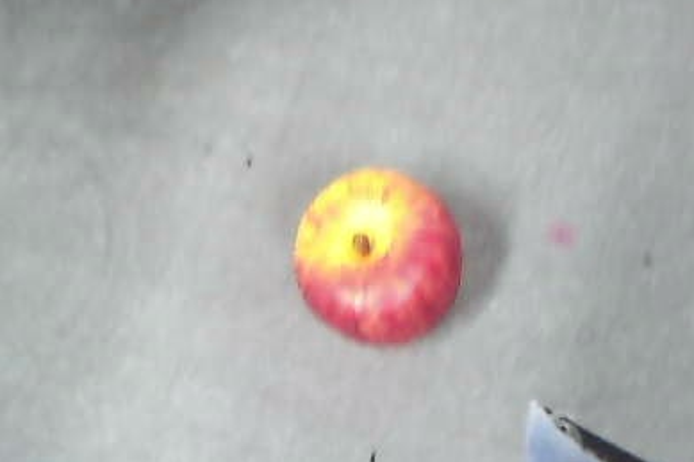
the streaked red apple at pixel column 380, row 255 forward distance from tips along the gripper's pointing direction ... 19.0 centimetres
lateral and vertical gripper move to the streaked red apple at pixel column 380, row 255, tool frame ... 4.6 centimetres to the right; 4.1 centimetres down
